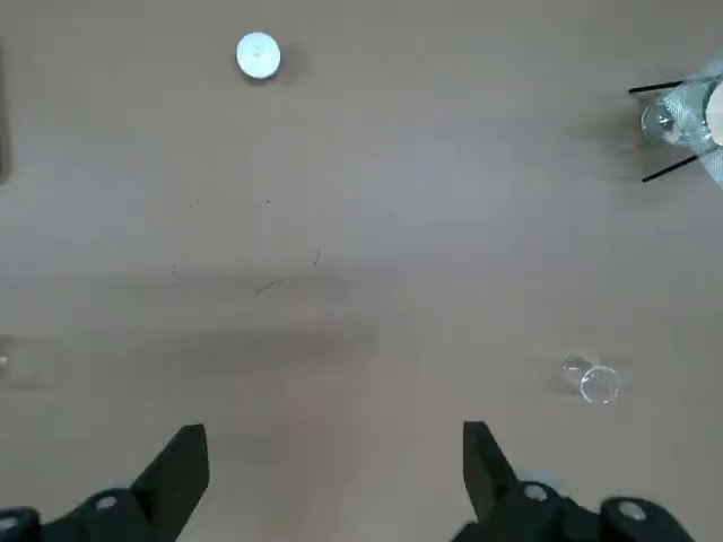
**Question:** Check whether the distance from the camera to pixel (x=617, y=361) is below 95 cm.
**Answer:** Yep

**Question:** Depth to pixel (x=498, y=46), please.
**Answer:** Its depth is about 55.6 cm.

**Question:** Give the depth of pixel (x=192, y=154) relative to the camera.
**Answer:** That's 57.0 cm.

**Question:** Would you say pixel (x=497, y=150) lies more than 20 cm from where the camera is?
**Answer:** Yep

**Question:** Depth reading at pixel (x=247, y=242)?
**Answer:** It's about 58.3 cm away.

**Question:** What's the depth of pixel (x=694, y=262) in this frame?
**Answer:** Around 58.5 cm.

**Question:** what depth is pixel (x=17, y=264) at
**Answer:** The depth is 58.6 cm.

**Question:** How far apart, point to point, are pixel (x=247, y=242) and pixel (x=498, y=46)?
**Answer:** It comes to 41.2 cm.

